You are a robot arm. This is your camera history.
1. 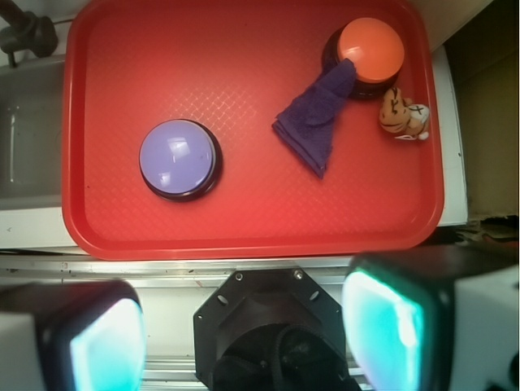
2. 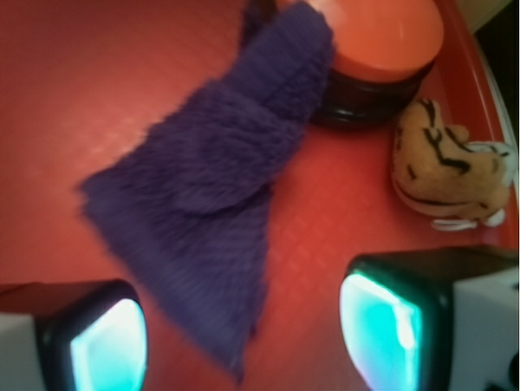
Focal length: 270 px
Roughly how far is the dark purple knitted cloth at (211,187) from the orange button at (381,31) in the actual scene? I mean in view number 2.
8.1 cm.
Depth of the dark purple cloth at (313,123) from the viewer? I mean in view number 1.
27.4 cm.
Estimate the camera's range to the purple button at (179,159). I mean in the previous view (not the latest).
26.3 cm.
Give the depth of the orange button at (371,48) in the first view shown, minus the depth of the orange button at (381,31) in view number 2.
17.2 cm.
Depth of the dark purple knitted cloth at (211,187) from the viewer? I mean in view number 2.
8.5 cm.
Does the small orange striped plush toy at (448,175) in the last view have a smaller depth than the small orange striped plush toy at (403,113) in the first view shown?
Yes.
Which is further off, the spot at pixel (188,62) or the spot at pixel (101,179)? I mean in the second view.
The spot at pixel (188,62).
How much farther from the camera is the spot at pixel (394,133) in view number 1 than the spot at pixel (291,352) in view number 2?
19.0 cm.
